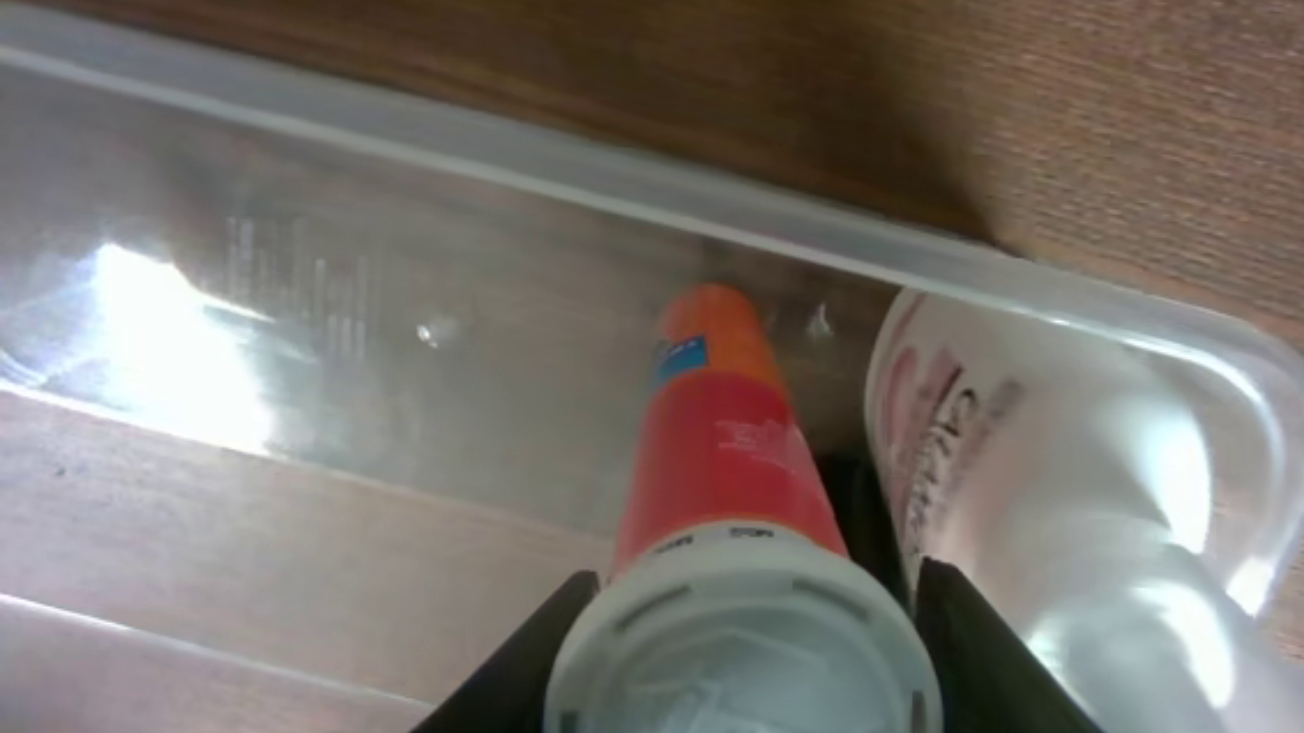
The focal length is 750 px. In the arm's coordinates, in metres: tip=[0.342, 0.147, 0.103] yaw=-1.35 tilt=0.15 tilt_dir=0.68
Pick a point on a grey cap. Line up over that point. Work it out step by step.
Grey cap: pixel (736, 549)
Spot straight below the gripper: (761, 347)
Gap right in the picture: about 0.003 m
Gap up in the picture: about 0.021 m (as if seen from straight overhead; perspective puts the point's pixel below the landing spot)
Picture right, in the arm's axes = (cos(yaw), sin(yaw)) = (cos(-1.35), sin(-1.35)) = (0.219, -0.976)
Picture up, in the arm's axes = (-sin(yaw), cos(yaw)) = (0.976, 0.219)
Move = gap right * picture right + gap up * picture up = 0.003 * (0.219, -0.976) + 0.021 * (0.976, 0.219) = (0.021, 0.002) m
Target = tip + move = (0.342, 0.147) + (0.021, 0.002) = (0.363, 0.149) m
Distance to move = sqrt(0.021^2 + 0.002^2) = 0.021 m
Already lined up (within 0.02 m)? 0.021 >= 0.02, so no
